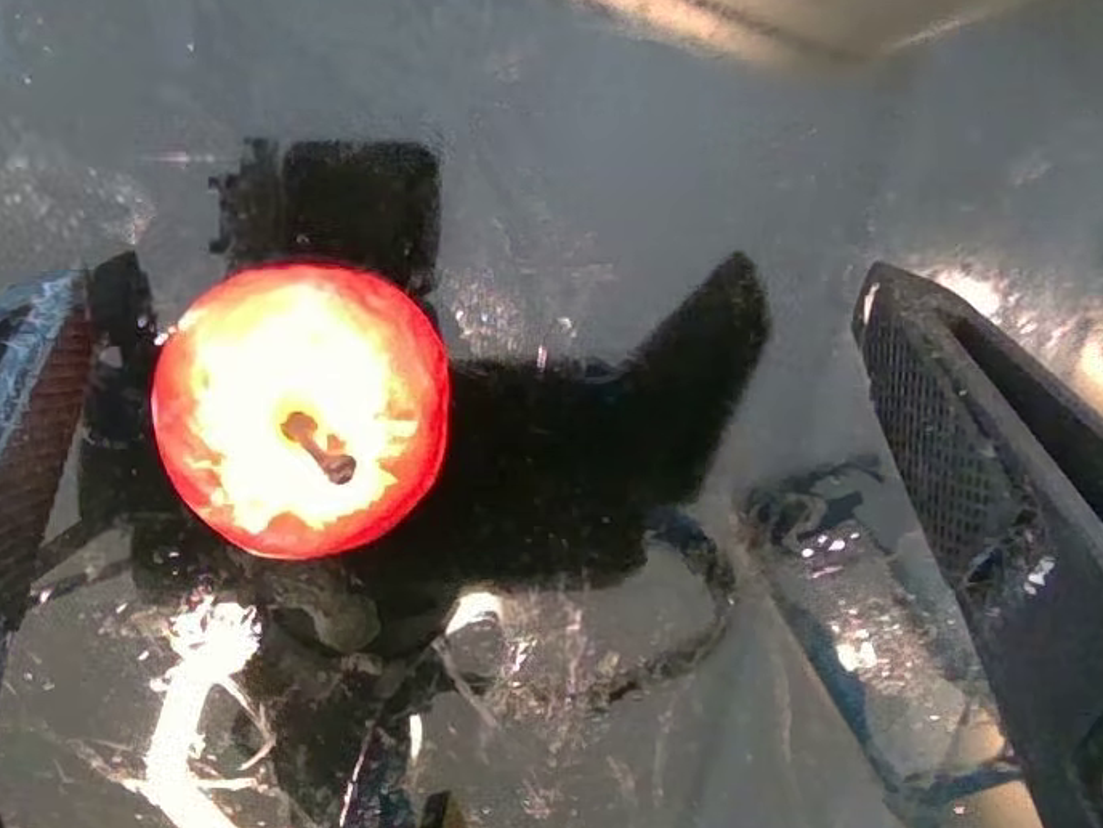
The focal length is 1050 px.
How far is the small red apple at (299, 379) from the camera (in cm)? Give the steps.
Actual span ≈ 3.2 cm
Edge pixels: (299, 263), (299, 557)
Span in pixels = 557 - 263 = 294 px
Depth = focal length × actual span / span in pixels = 1050 × 3.2 / 294 = 11.4 cm
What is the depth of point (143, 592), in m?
0.142
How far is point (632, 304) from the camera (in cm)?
14.3
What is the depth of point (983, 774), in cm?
15.4
